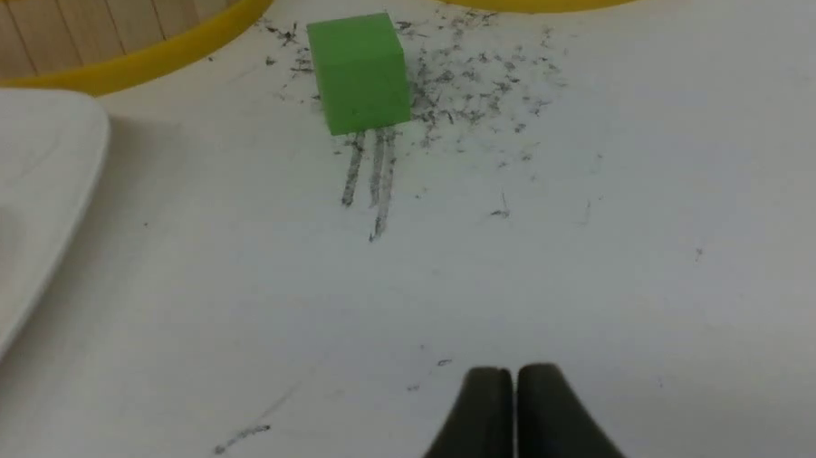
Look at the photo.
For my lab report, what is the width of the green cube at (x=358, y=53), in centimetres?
3.5 centimeters.

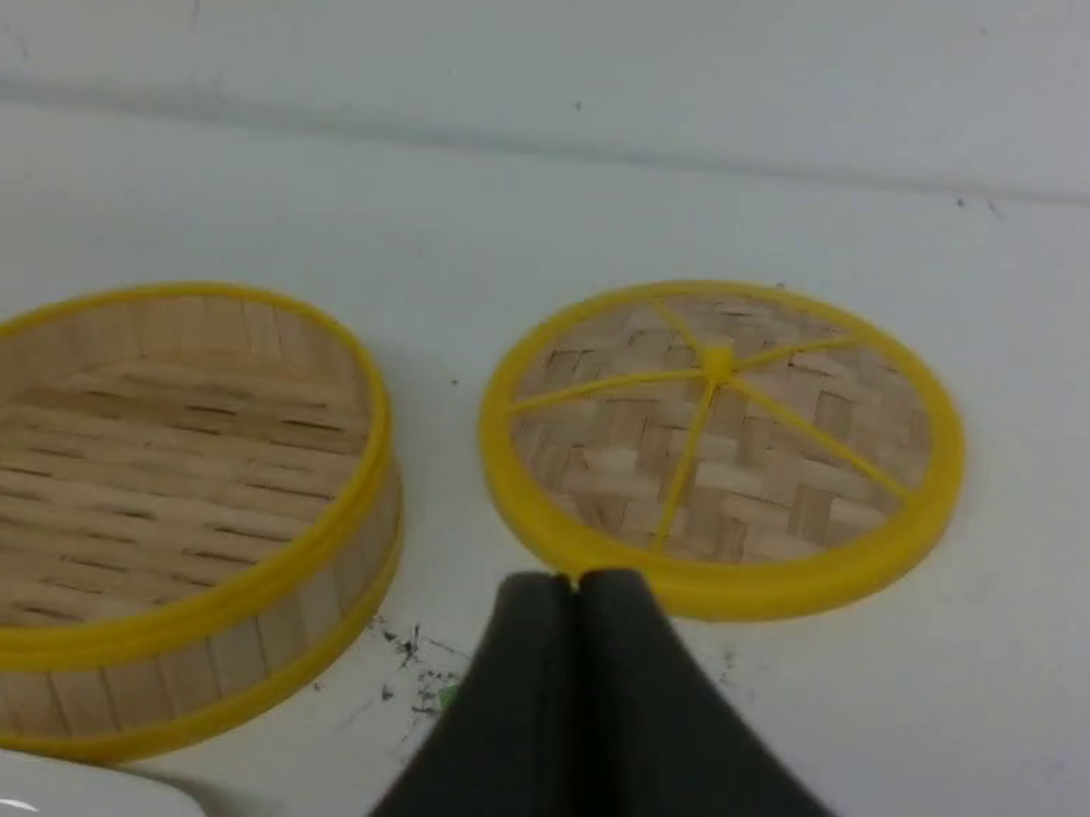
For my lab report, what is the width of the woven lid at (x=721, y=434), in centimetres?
20.6 centimeters.

